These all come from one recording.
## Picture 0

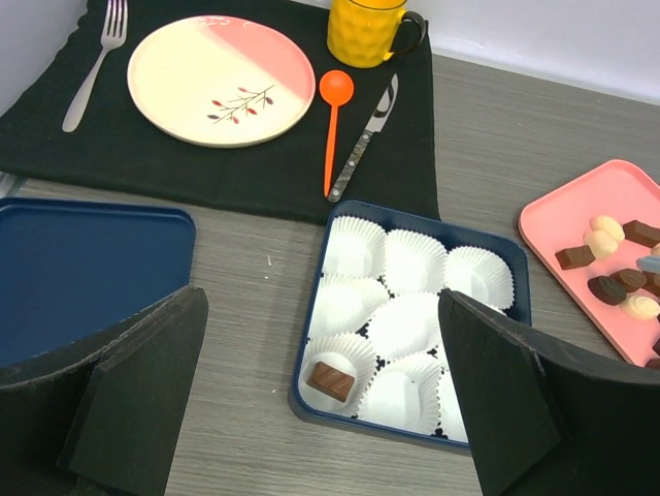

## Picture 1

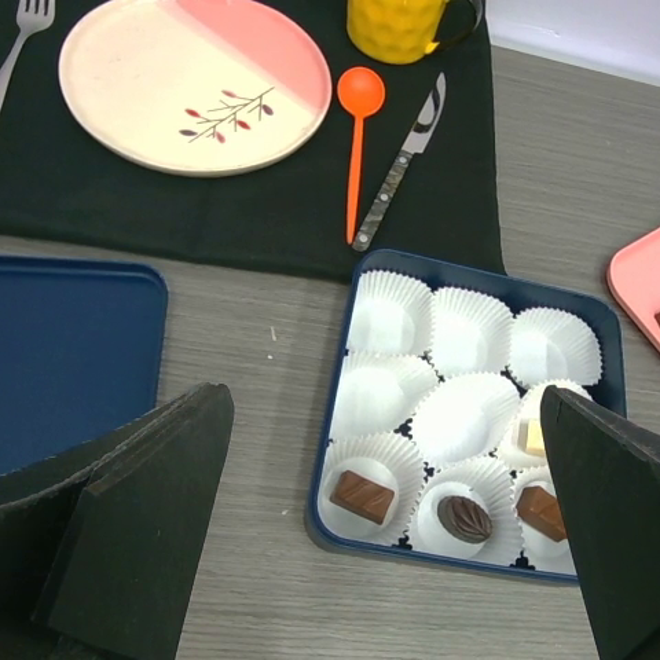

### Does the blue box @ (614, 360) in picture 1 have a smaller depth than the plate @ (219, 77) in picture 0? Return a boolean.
True

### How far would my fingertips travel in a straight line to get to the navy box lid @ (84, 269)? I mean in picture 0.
29.2 centimeters.

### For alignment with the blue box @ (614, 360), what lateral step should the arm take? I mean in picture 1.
Right by 15.0 centimeters.

